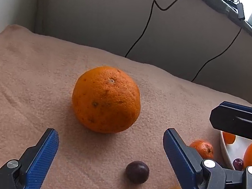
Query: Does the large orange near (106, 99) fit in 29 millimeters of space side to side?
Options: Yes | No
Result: No
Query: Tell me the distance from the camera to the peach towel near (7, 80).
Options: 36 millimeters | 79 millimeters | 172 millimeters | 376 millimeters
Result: 172 millimeters
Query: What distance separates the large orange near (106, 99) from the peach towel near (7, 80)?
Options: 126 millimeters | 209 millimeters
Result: 126 millimeters
